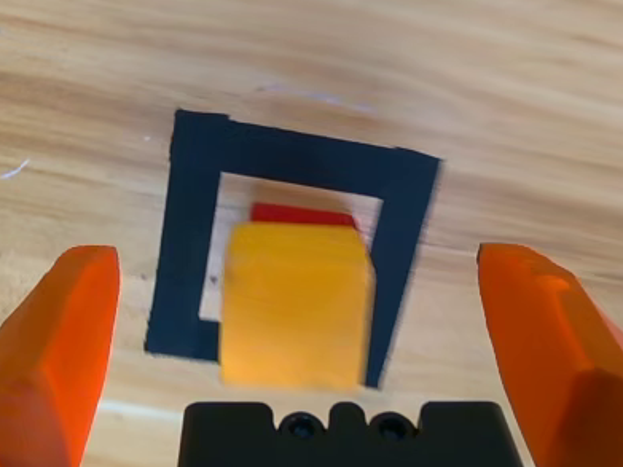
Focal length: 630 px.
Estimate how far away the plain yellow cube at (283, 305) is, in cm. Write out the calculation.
Real size ~ 4.0 cm
Endpoints: (223, 302), (369, 310)
Size in the image = sqrt((369 - 223)**2 + (310 - 302)**2) = 146 px
Depth = focal length * real size / size in the image = 630 * 4.0 / 146 = 17.3 cm
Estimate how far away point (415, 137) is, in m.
0.236
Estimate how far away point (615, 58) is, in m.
0.227
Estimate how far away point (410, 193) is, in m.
0.243
